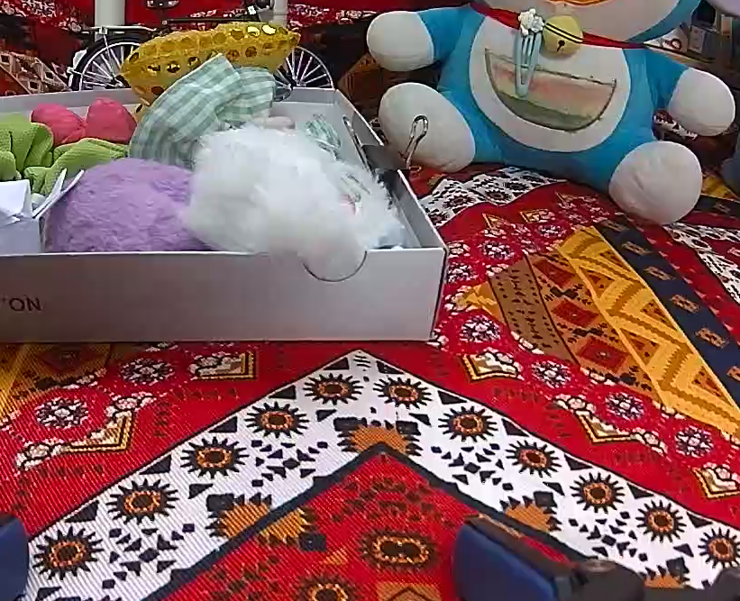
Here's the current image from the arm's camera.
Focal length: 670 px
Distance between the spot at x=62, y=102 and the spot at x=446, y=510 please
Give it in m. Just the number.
0.326

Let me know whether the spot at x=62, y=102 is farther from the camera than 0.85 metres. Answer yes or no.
no

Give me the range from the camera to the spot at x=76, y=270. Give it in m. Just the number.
0.185

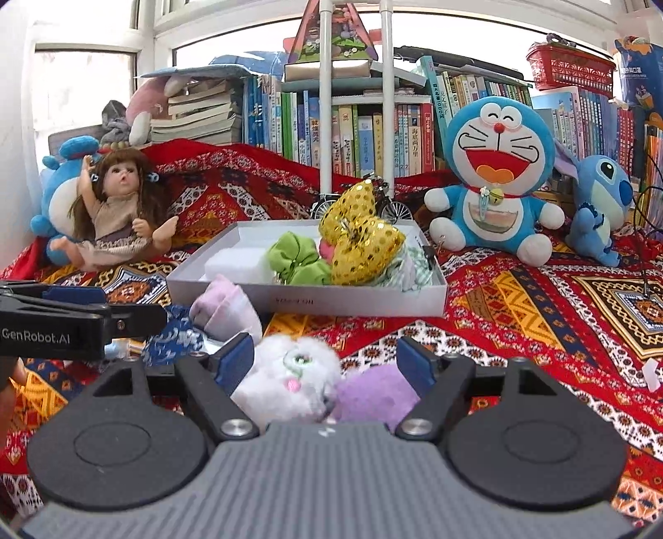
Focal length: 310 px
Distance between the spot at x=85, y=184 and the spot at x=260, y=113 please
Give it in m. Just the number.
0.336

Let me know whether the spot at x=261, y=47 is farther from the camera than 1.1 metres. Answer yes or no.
no

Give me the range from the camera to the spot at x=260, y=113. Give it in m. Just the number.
0.494

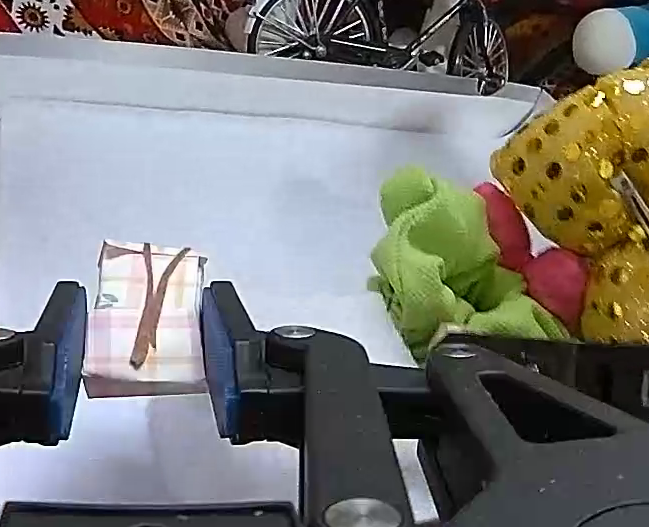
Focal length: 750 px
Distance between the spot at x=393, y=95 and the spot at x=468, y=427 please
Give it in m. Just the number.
0.289

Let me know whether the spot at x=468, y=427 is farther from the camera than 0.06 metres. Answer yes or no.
yes

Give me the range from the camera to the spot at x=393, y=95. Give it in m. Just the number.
0.357

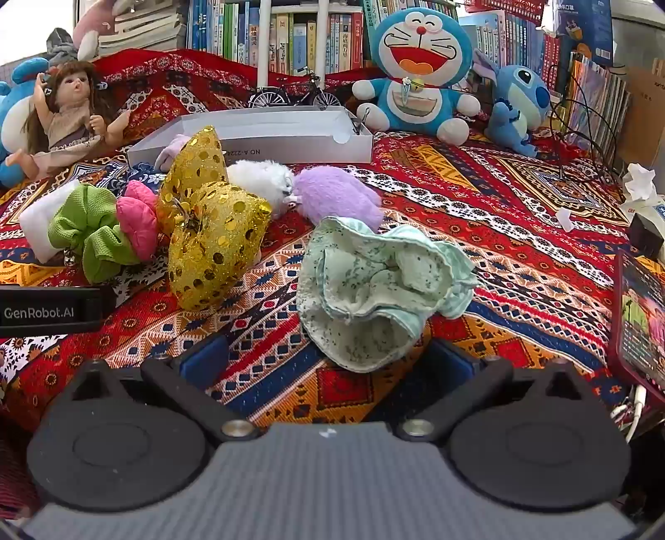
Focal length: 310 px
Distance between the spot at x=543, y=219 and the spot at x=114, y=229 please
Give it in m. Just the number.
0.394

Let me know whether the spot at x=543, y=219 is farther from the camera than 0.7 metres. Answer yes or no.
no

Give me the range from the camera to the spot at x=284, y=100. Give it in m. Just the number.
0.502

